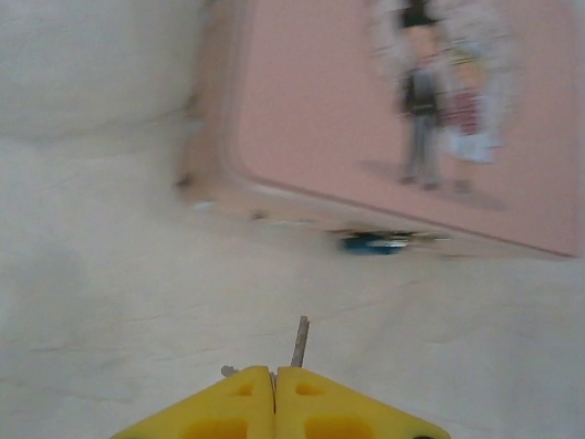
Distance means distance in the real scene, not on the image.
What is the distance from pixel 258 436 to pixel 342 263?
23.5 centimetres

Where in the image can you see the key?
[300, 342]

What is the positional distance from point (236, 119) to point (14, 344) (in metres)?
0.150

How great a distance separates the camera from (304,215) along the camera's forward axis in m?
0.226

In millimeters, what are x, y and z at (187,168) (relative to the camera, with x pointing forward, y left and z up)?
(233, 57, 28)

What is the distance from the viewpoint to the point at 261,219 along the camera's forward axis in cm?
26.7

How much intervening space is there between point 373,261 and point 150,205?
157mm

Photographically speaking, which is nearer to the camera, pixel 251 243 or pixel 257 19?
pixel 257 19

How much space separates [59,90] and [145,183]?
0.211 feet

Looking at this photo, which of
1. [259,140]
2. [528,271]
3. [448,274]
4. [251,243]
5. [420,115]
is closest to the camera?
[259,140]

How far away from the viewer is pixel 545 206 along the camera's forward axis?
266mm

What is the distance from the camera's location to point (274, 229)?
273mm

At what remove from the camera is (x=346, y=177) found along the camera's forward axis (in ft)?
0.646

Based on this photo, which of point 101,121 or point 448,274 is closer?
point 101,121

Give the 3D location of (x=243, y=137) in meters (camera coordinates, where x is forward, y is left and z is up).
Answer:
(0.174, 0.020, 0.033)

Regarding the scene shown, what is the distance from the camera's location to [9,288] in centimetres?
20.0

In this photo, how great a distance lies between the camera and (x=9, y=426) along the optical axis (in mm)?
194

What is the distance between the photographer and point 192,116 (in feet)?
0.810
